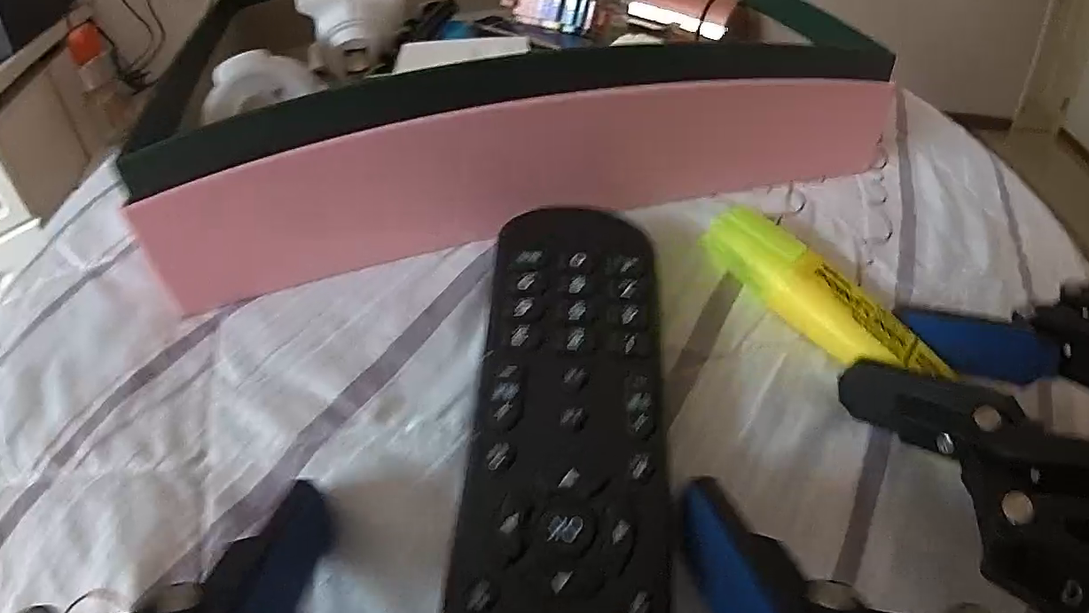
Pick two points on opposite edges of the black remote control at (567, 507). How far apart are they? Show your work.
Actual size ≈ 4.2 cm
Edges: (461, 498), (679, 518)
Size in the image = √((679 − 461)² + (518 − 498)²) = 219 px
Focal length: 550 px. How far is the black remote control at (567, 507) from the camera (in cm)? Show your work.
Distance from the camera = focal length × actual size ÷ size in the image = 550 × 4.2 ÷ 219 = 10.5 cm
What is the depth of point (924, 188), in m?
0.182
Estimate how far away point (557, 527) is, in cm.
9.7
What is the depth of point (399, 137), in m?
0.133
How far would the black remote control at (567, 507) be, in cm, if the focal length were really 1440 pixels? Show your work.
Distance from the camera = focal length × actual size ÷ size in the image = 1440 × 4.2 ÷ 219 = 27.6 cm
